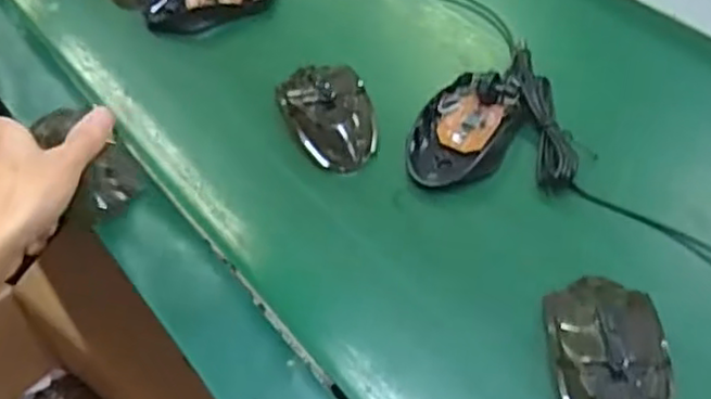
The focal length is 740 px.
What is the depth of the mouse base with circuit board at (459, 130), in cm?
52.7
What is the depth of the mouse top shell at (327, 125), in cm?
54.2
